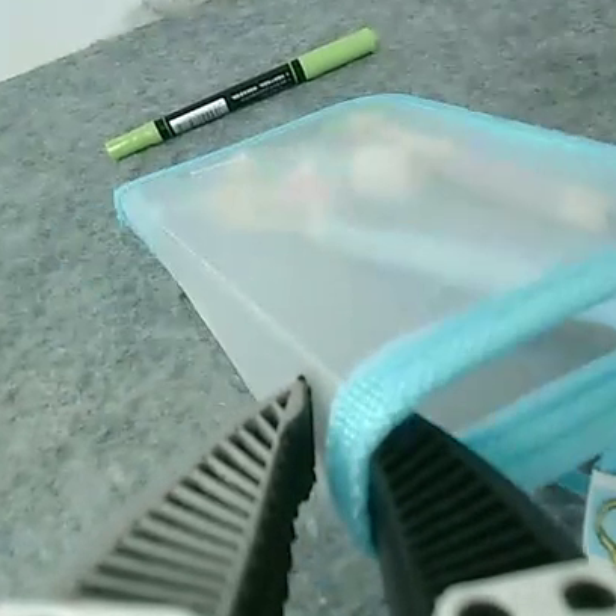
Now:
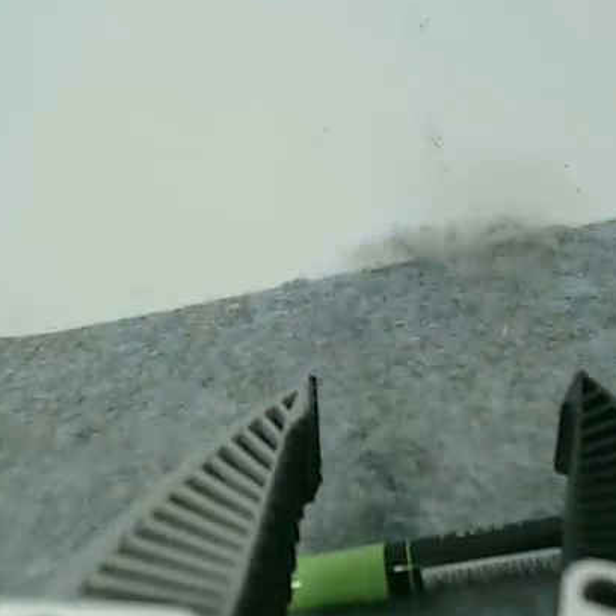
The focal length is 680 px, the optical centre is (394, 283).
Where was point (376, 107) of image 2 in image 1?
out of view
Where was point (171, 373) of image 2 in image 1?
[41, 86]
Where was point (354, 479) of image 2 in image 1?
[138, 96]
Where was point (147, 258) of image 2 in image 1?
[8, 43]
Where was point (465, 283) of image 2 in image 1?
[184, 17]
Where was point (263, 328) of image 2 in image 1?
[83, 59]
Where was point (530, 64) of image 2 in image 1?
out of view
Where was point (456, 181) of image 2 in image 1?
out of view
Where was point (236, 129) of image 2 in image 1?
out of view
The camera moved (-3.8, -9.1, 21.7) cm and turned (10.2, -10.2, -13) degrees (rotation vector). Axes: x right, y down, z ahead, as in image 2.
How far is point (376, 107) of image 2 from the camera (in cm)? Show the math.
Match in image 1: out of view, so can't triangulate
Depth by eye ≈ 19.8 cm
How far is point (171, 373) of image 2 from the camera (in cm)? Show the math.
Match in image 1: (41, 86)
Lens distortion: small
Corrected for the turn = (41, 86) rotated by (-10.2, 10.2, 13) degrees = (227, 167)
Disparity in y = 167 - 373 = -206 px
Pixels from centre = 167 - 283 = -116 px
Depth = (focal length × move down - pixels from centre × move ahead) / disparity = (680 × (-9.1) - (-116) × 21.7) / (-206) = (-6188 - (-2517.2)) / (-206) = -3670.8 / (-206) = 17.8 cm
